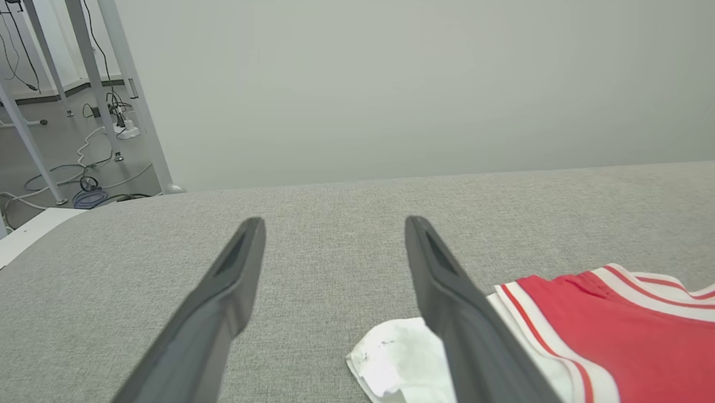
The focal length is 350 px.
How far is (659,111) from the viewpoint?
0.670 meters

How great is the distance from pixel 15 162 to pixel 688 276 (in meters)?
2.170

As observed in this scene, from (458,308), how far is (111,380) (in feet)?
0.781

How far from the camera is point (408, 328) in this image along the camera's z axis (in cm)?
20.9

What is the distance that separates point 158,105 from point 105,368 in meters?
0.515

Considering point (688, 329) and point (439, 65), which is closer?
point (688, 329)

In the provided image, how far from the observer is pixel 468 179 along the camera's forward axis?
43.1 centimetres

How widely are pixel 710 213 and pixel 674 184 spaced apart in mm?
67

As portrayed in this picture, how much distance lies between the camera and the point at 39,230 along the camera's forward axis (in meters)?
0.681

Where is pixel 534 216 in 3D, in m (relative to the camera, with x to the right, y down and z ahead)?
(0.165, 0.014, 0.346)

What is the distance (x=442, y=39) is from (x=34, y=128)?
2.404 metres

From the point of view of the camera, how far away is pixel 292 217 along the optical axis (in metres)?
0.355

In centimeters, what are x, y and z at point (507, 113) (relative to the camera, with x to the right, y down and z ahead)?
(26.3, -15.5, 64.8)

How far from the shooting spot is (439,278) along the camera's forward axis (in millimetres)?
83

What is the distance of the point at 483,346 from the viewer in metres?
0.067

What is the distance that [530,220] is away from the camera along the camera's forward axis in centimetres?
33.9

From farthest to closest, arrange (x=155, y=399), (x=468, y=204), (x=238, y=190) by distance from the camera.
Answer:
(x=238, y=190) > (x=468, y=204) > (x=155, y=399)

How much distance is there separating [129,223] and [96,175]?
125.1cm

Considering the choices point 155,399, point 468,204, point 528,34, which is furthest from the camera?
point 528,34

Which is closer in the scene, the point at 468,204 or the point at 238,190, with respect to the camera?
the point at 468,204

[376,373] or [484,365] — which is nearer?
[484,365]

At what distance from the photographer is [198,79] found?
57.5 centimetres

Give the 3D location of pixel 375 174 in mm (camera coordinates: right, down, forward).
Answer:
(33, -52, 693)
